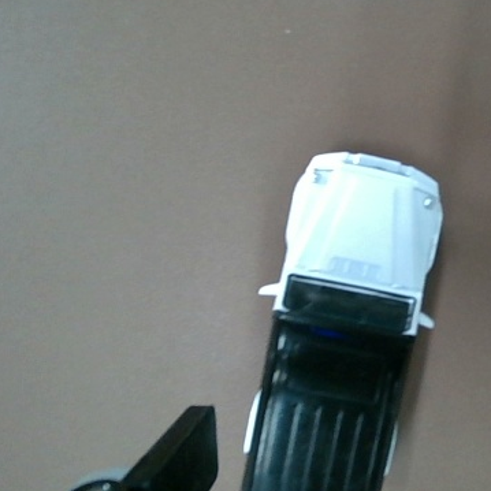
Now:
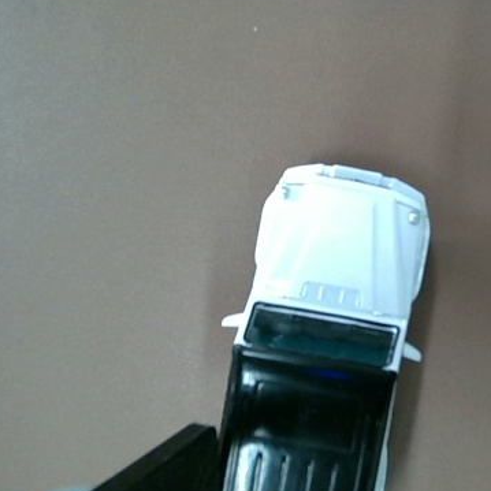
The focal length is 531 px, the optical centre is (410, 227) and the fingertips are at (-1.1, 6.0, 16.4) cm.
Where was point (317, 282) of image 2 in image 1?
[344, 257]
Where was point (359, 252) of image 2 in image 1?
[380, 232]
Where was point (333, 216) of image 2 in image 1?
[358, 200]
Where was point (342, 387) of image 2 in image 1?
[367, 348]
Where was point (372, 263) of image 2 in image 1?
[392, 242]
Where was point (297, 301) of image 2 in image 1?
[326, 274]
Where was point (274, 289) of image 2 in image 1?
[305, 263]
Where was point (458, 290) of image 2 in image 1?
[464, 268]
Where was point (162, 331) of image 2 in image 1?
[195, 302]
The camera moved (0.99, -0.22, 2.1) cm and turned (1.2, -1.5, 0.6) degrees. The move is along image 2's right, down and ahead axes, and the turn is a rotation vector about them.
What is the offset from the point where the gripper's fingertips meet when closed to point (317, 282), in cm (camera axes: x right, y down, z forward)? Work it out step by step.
In image 1: (344, 257)
Lens distortion: small
With the camera's turn undone = (344, 257) rotated by (-1.2, 1.5, -0.6) degrees = (358, 269)
Shift in x = 358 − 317 = 41 px
Pixels from centre = 358 − 410 = -52 px
Depth = (focal length × move right − pixels from centre × move ahead) / shift = (531 × 0.99 − (-52) × 2.1) / 41 = (525.69 − (-109.2)) / 41 = 634.89 / 41 = 15.5 cm
Right of the camera = (x − centre x) × depth / focal length = (317 − 410) × 15.5 / 531 = -2.7 cm
Down from the camera = (y − centre y) × depth / focal length = (282 − 227) × 15.5 / 531 = 1.6 cm
Offset = (right, down, depth) − fingertips = (-2.7, 1.6, 15.5) − (-1.1, 6.0, 16.4) = (-1.6, -4.4, -0.9) cm
Between the fingers? no
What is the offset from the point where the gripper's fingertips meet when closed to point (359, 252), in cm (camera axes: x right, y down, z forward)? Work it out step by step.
In image 1: (380, 232)
Lens distortion: small
With the camera's turn undone = (380, 232) rotated by (-1.2, 1.5, -0.6) degrees = (394, 243)
Shift in x = 394 − 359 = 35 px
Pixels from centre = 394 − 410 = -16 px
Depth = (focal length × move right − pixels from centre × move ahead) / shift = (531 × 0.99 − (-16) × 2.1) / 35 = (525.69 − (-33.6)) / 35 = 559.29 / 35 = 16.0 cm
Right of the camera = (x − centre x) × depth / focal length = (359 − 410) × 16.0 / 531 = -1.5 cm
Down from the camera = (y − centre y) × depth / focal length = (252 − 227) × 16.0 / 531 = 0.8 cm
Offset = (right, down, depth) − fingertips = (-1.5, 0.8, 16.0) − (-1.1, 6.0, 16.4) = (-0.4, -5.2, -0.4) cm
Between the fingers? no
